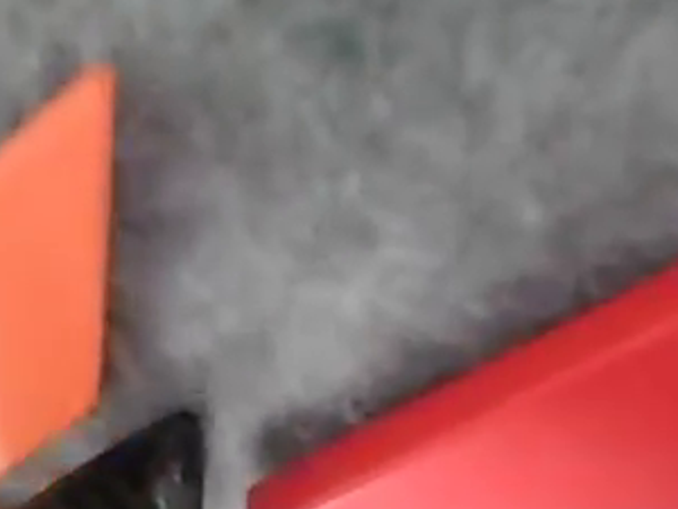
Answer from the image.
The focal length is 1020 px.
lens-to-red triangle @ 590,492 distance (cm): 10.8
the point at 534,32 depth from viewpoint (cm): 9.2
more distant of the point at 514,41 / the point at 337,430: point at 337,430
